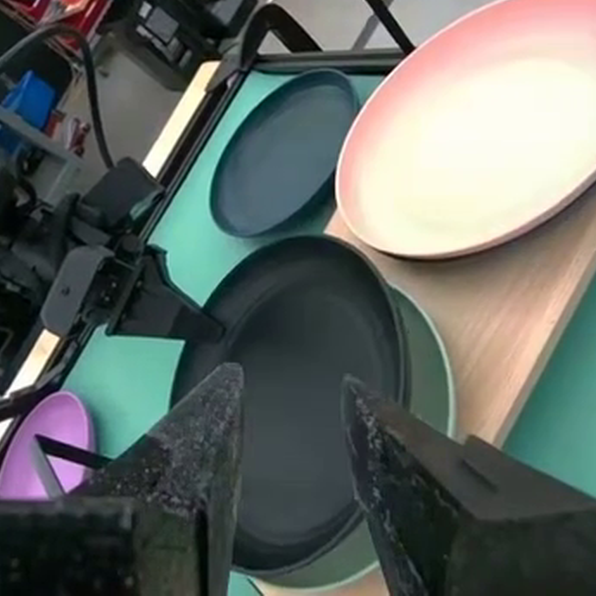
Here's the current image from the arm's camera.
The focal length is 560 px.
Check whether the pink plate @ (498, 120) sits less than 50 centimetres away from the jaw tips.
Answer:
Yes
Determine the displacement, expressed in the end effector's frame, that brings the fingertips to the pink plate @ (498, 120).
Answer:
Right: 17.2 centimetres, then up: 3.0 centimetres, then forward: 30.1 centimetres
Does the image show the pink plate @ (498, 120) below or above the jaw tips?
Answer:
Above
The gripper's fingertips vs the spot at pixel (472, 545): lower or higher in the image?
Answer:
Higher
